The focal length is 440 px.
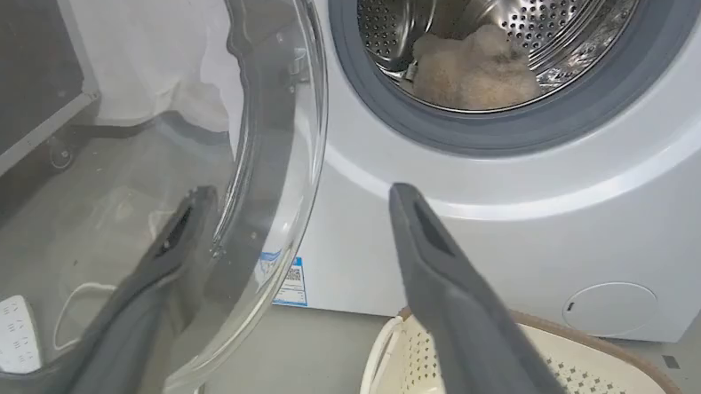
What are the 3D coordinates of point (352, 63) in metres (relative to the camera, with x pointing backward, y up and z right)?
(-0.464, 0.144, 0.002)

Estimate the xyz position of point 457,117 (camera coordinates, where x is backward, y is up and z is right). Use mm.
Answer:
(-549, 99, 132)

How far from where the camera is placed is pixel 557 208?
1.745 ft

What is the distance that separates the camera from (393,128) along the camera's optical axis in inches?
20.14

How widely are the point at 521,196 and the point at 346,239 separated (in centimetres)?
22.6

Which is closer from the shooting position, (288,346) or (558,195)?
(558,195)

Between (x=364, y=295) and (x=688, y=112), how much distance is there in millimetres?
451

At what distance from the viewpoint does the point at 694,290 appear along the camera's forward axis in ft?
1.911

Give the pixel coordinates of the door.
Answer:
[11,129]

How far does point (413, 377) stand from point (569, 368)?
18.8cm

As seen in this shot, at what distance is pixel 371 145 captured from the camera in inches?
20.73

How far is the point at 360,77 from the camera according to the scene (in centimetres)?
47.3

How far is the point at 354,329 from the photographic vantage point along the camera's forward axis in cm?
70.5

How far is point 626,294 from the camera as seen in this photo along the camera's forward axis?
0.599 m

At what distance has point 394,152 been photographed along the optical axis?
1.735 feet

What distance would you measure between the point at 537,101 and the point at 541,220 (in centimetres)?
14.4

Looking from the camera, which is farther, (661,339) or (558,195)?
(661,339)

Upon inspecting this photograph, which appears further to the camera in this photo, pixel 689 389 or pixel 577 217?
pixel 689 389
